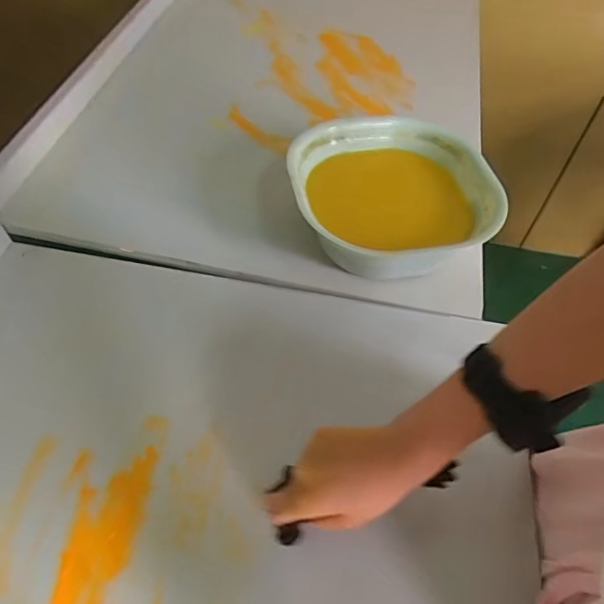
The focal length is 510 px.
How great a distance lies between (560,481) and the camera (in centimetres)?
42.9

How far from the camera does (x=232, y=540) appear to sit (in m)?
0.433

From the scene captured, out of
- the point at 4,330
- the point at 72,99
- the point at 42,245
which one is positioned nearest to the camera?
the point at 4,330

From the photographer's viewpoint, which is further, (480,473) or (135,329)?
(135,329)

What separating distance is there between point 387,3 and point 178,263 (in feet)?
3.433

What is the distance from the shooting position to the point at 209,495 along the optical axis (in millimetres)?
453

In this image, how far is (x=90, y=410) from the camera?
49.4 centimetres

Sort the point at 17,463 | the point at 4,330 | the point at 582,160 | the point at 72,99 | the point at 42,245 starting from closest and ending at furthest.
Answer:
the point at 17,463 < the point at 4,330 < the point at 42,245 < the point at 72,99 < the point at 582,160

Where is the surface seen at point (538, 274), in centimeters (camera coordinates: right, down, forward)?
(71.5, -8.2, 153.8)

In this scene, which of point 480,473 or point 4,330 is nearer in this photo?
point 480,473

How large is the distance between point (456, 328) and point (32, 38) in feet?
5.059

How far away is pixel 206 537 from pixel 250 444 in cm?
9.0

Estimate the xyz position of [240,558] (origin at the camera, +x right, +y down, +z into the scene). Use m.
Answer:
(-0.052, 0.215, 0.425)

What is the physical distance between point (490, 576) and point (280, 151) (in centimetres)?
58.8

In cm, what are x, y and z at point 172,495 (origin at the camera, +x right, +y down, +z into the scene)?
(-11.5, 17.1, 45.1)

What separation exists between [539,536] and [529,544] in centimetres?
1.3

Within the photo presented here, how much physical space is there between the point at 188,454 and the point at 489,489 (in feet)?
0.886

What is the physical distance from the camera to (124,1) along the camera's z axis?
4.731ft

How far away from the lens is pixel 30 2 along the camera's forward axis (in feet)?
4.625

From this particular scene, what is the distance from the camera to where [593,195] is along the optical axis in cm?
155.2

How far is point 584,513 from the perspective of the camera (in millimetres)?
395

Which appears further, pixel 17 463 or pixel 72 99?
pixel 72 99

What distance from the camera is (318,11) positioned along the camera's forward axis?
1.324 m
